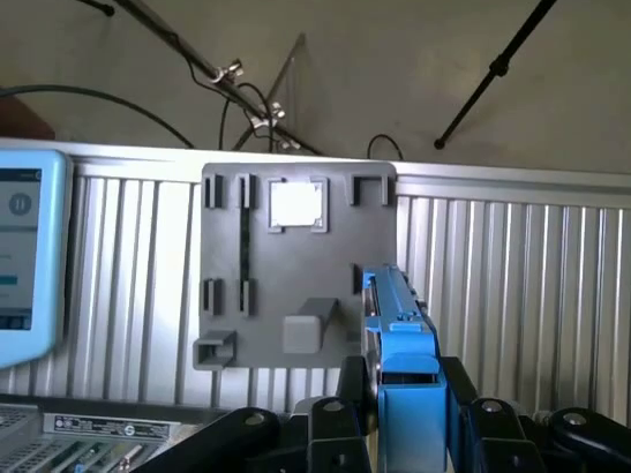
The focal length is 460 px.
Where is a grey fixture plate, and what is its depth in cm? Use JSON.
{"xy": [301, 267], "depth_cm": 47.9}
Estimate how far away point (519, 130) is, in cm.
134.0
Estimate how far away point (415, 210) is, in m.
0.490
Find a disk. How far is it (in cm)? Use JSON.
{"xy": [404, 347], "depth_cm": 12.1}
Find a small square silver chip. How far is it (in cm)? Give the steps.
Position in the image: (298, 204)
Edge pixels: (270, 204), (322, 204)
Apparent size = 322 - 270 = 52 px
Actual size ≈ 5.4 cm
Distance = focal length × actual size / apparent size = 460 × 5.4 / 52 = 47.8 cm
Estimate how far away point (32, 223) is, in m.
0.458
